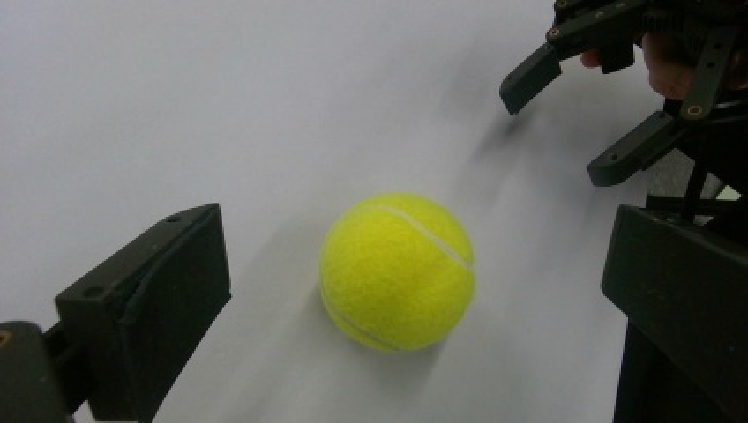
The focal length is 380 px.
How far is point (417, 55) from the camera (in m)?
0.28
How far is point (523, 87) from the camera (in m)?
0.23
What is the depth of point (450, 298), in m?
0.14
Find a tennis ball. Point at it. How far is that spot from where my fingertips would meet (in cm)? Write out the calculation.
Where the fingertips would meet: pixel (408, 218), depth ≈ 11.2 cm
Tennis ball: pixel (396, 258), depth ≈ 13.6 cm
Forward = object depth - fingertip depth = 13.6 - 11.2 = 2.4 cm
Right of the fingertips ≈ -0.2 cm
Down from the fingertips ≈ 1.4 cm
Total distance = √(forward² + right² + down²) = √(2.4² + (-0.2)² + 1.4²) = 2.8 cm
